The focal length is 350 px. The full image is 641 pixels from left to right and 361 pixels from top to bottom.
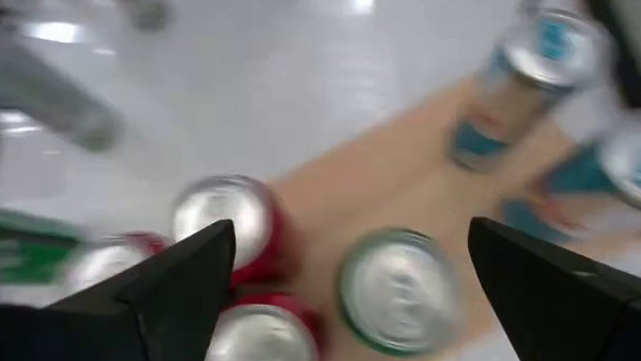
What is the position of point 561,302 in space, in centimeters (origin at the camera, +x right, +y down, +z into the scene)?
(4.9, 2.5, 7.0)

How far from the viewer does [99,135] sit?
1.255 feet

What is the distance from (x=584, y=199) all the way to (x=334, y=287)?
0.184 meters

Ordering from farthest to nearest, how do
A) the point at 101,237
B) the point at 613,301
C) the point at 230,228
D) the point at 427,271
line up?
the point at 101,237, the point at 427,271, the point at 230,228, the point at 613,301

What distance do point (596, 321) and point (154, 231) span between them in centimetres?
38.0

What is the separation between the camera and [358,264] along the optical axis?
0.587ft

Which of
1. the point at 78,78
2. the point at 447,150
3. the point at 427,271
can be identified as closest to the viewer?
the point at 427,271

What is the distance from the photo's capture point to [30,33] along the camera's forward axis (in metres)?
0.473

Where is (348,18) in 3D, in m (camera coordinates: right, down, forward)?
(0.035, -0.203, 0.432)

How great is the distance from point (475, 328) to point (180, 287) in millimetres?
264

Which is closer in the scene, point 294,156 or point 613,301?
point 613,301

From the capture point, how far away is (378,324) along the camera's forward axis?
0.167 metres

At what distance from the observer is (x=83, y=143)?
383mm

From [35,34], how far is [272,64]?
0.344 m

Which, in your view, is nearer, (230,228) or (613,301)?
(613,301)

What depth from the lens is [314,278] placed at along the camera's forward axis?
0.291 m

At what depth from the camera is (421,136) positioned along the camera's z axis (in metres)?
0.322

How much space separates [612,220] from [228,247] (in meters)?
0.206

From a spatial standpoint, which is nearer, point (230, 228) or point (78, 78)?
point (230, 228)

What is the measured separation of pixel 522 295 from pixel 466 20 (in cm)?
42.0

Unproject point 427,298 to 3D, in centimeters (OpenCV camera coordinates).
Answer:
(5.2, 5.8, 16.8)

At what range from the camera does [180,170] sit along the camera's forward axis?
386mm

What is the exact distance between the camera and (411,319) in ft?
0.543
